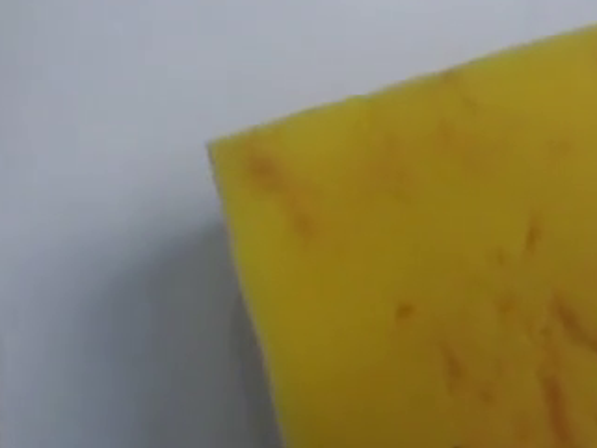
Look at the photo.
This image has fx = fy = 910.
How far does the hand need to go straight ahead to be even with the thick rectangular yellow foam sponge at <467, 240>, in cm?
Roughly 5.8 cm ahead of the tips.

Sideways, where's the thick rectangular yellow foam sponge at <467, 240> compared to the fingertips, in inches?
It comes to 1.1 in right.

